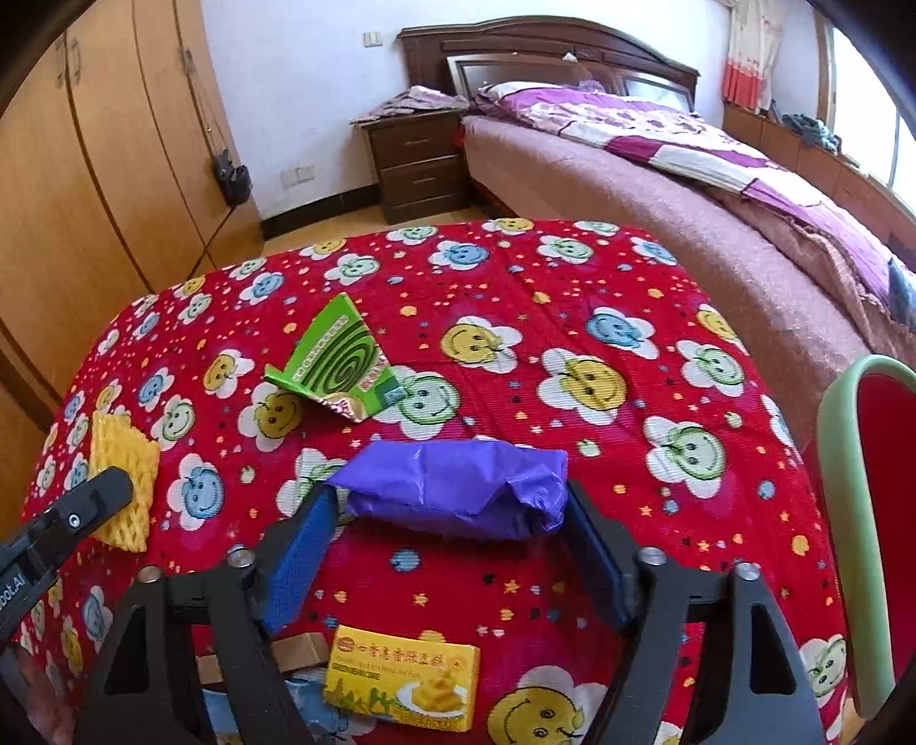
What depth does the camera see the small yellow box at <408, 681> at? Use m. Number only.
0.069

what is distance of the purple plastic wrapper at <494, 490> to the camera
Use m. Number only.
0.096

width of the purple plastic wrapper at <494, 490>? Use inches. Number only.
1.2

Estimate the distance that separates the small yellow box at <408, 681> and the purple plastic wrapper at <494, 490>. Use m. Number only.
0.060

